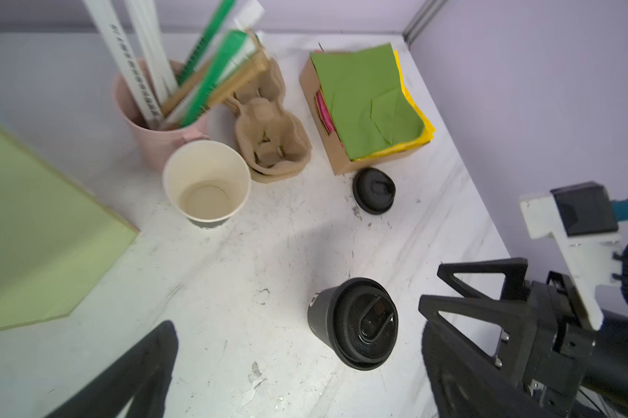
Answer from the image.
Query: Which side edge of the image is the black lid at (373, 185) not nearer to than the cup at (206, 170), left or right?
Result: left
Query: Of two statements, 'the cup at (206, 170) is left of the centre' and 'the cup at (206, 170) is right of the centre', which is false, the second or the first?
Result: the second
